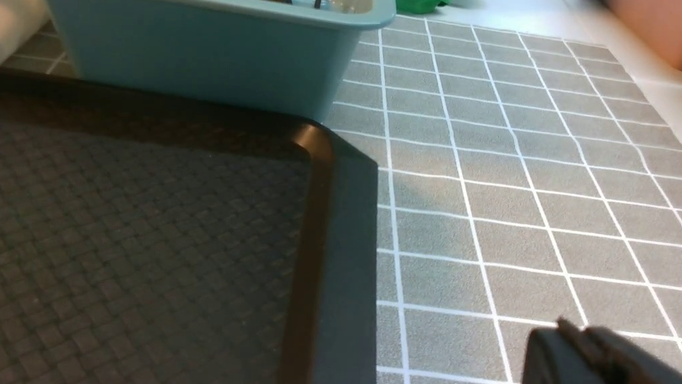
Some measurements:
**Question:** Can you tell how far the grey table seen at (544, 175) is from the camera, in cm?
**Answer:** 47.7 cm

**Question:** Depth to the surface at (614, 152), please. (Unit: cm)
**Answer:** 53.4 cm

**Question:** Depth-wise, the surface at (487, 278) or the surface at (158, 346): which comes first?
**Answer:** the surface at (158, 346)

